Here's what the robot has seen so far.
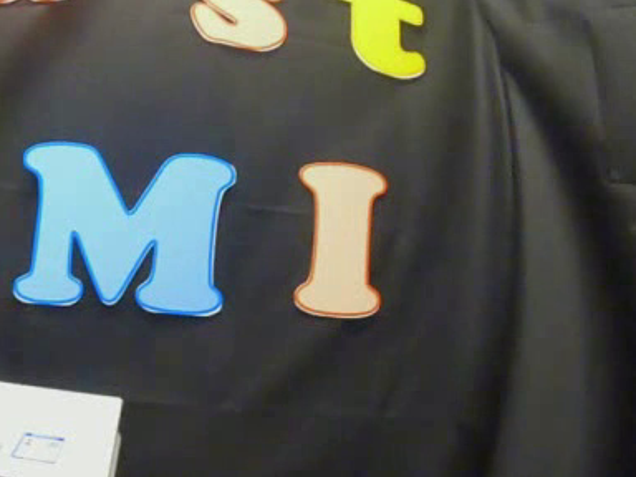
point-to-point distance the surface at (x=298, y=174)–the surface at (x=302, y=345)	334 millimetres
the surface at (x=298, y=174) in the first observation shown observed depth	957 millimetres
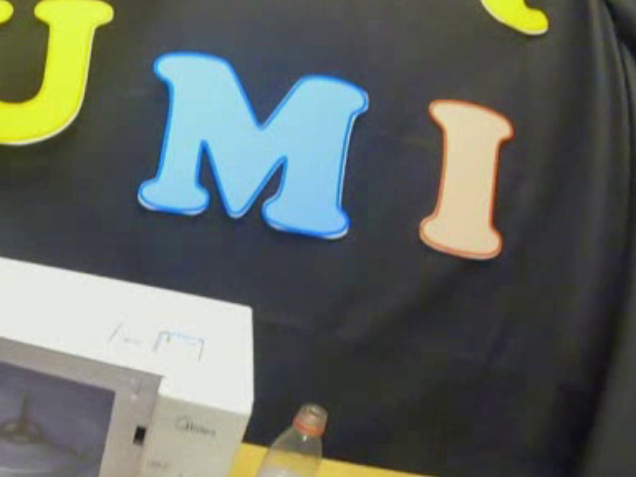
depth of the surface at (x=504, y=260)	973 millimetres
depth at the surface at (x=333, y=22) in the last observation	904 millimetres
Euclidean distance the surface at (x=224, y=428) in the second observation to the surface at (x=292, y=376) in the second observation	483 millimetres
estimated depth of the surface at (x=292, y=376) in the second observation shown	896 millimetres
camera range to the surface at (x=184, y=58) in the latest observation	840 millimetres
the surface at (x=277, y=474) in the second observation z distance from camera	510 millimetres
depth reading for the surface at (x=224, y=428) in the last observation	421 millimetres
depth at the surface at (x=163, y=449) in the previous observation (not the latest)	811 millimetres
